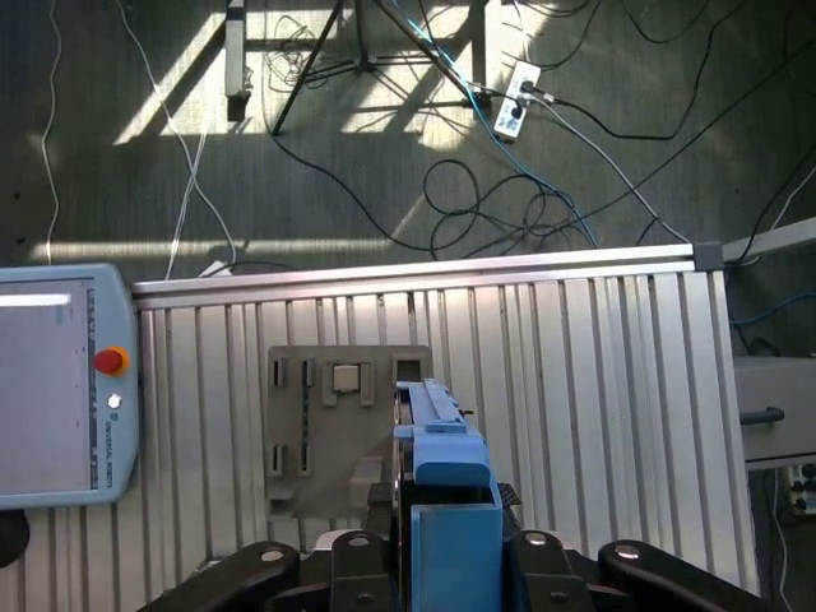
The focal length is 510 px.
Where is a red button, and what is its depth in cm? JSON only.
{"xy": [109, 362], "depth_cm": 60.4}
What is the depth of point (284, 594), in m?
0.102
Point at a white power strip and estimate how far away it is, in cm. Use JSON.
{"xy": [511, 114], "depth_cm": 153.1}
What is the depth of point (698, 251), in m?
0.669
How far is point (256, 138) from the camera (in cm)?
154.2
